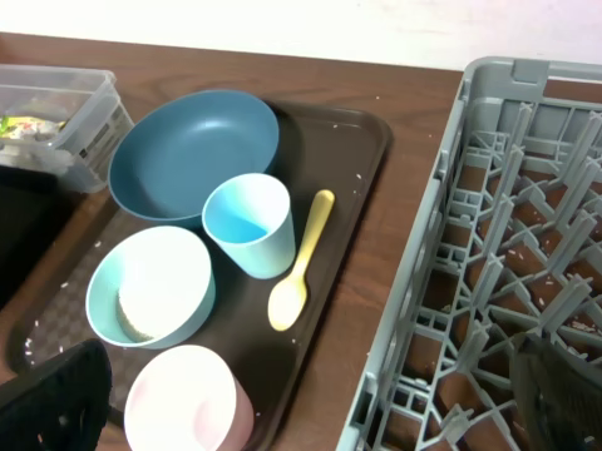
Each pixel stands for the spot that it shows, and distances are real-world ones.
What is the distance between pixel 296,424 and pixel 296,135, measured point to point? Use a full sentence.
=> Going straight from pixel 296,424 to pixel 296,135 covers 330mm.
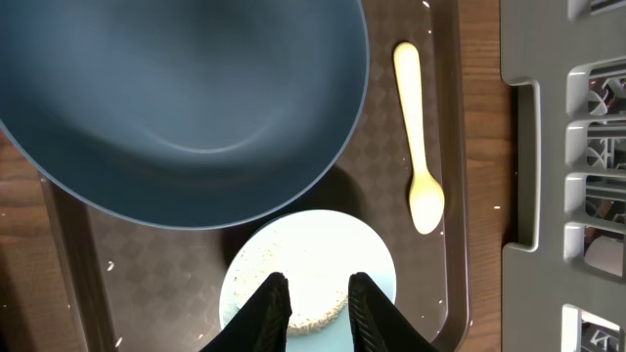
What is the distance between pixel 199,213 and pixel 608,256, measured point to point? Use a full sentence.
=> Going straight from pixel 199,213 to pixel 608,256 covers 302mm.
